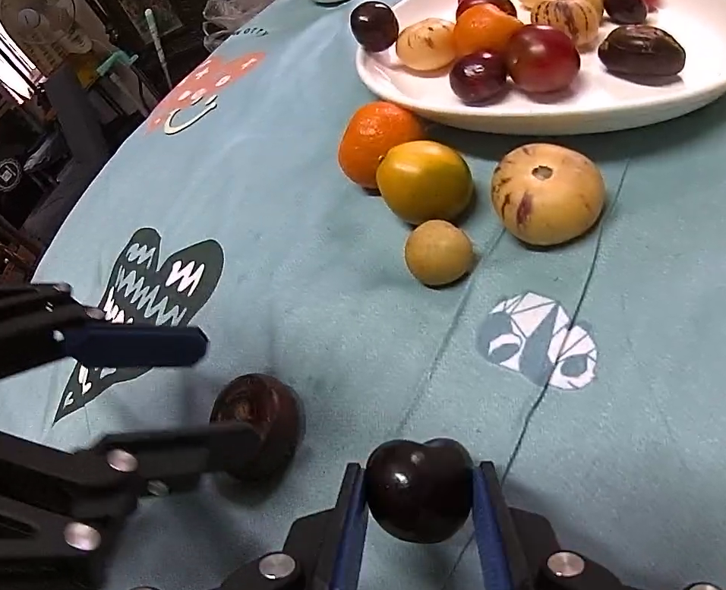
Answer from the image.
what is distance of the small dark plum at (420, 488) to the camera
107 millimetres
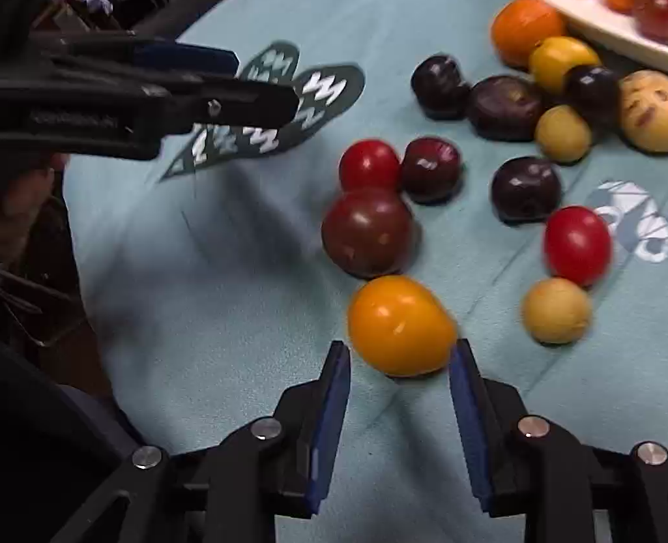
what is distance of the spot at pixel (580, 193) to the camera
156 millimetres
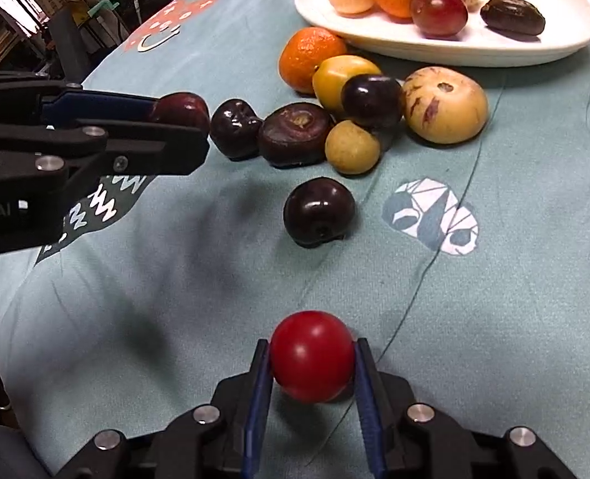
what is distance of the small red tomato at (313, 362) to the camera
100 millimetres
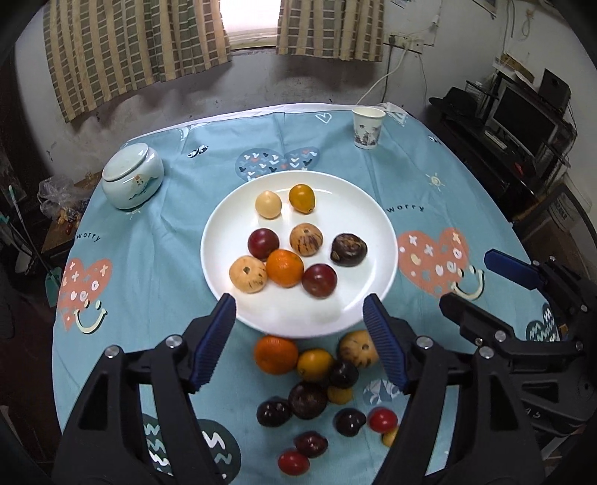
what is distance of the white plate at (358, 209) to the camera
334 millimetres
